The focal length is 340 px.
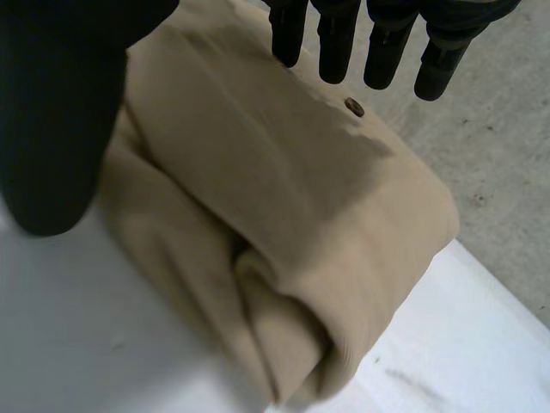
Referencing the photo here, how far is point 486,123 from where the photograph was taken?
563 mm

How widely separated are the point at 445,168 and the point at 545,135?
147mm

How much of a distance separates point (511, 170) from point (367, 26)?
1.217 feet

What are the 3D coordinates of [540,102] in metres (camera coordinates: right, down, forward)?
(0.420, -0.158, 0.525)

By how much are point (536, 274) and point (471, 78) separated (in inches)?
13.40

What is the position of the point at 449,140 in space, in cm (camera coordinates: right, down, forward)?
(31.2, -11.1, 59.4)

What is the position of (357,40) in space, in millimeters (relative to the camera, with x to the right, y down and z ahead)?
(167, -320, 662)

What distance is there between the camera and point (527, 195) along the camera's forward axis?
0.541 metres

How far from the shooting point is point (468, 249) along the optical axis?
0.588m

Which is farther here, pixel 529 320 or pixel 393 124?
pixel 393 124

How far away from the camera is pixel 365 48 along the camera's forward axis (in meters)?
0.656

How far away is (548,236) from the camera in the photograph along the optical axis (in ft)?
1.739

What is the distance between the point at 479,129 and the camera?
568 mm

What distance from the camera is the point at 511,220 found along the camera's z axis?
1.817ft

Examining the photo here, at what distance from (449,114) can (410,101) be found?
72mm

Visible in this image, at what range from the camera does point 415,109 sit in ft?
2.029

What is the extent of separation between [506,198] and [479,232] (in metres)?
0.070

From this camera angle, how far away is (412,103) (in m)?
0.619

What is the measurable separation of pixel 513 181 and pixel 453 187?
88 millimetres
